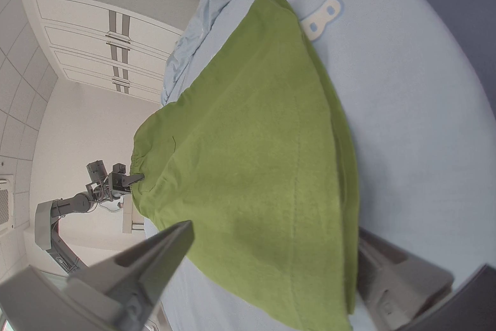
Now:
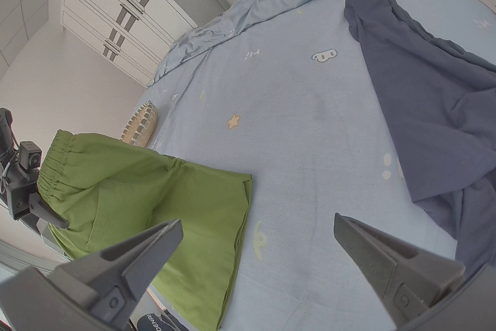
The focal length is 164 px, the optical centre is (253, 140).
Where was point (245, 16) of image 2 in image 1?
[208, 4]
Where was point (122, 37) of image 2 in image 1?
[125, 70]
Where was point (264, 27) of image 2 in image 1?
[230, 8]
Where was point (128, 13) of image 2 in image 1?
[117, 47]
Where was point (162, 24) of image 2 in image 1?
[152, 44]
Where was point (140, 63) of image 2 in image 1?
[152, 87]
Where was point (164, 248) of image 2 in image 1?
on the gripper
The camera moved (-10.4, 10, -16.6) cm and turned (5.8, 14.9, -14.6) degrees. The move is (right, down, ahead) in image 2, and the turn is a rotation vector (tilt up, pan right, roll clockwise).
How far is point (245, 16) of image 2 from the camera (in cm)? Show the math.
Same point in image 1: (208, 4)
Lens distortion: too large to triangulate
Depth by eye ≈ 58.3 cm
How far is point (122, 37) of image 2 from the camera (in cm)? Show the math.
Same point in image 1: (125, 70)
Lens distortion: too large to triangulate
Depth by eye ≈ 133.0 cm
